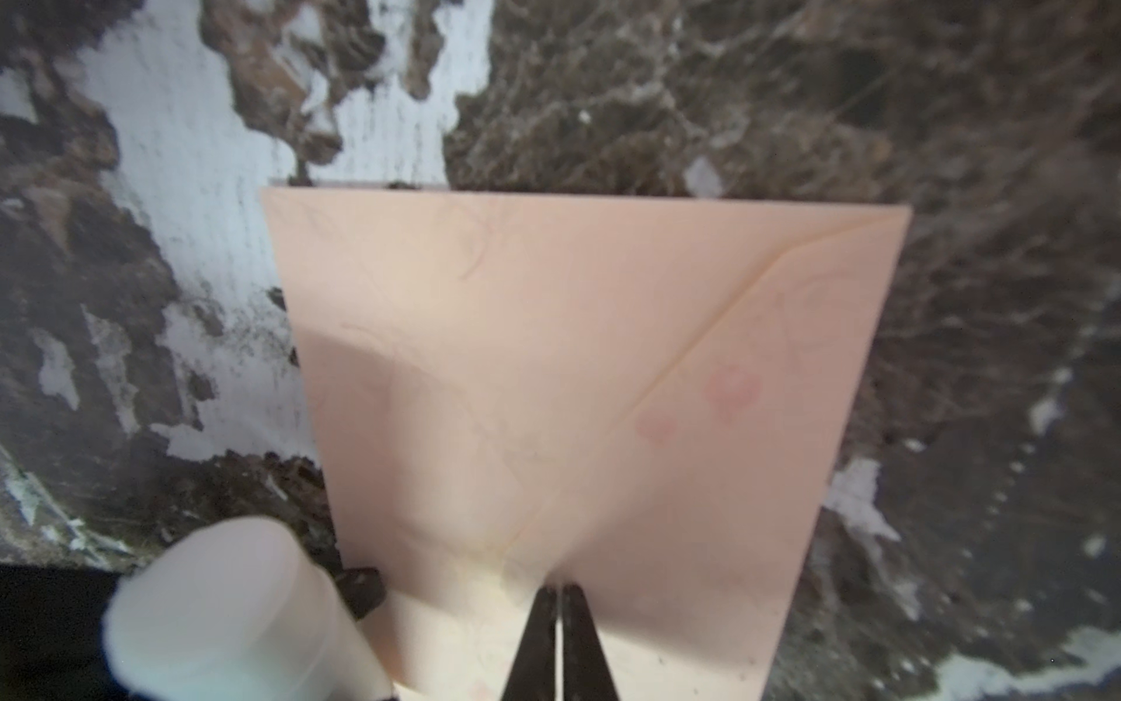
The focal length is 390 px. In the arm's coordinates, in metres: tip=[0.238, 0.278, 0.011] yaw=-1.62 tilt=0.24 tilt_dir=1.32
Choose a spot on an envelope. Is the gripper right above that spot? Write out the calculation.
Envelope: pixel (581, 371)
Where the gripper would land: (552, 576)
Error right in the image ~ 0.005 m
Error up in the image ~ 0.051 m
Image right, in the arm's axes = (cos(yaw), sin(yaw)) = (cos(-1.62), sin(-1.62)) = (-0.049, -0.999)
Image up, in the arm's axes = (-sin(yaw), cos(yaw)) = (0.999, -0.049)
Move = error right * image right + error up * image up = 0.005 * (-0.049, -0.999) + 0.051 * (0.999, -0.049) = (0.051, -0.007) m
New position = tip + move = (0.238, 0.278) + (0.051, -0.007) = (0.289, 0.271) m
Length of the move = sqrt(0.051**2 + (-0.007)**2) = 0.051 m
Lined up (within 0.02 m)? 0.051 >= 0.02, so no
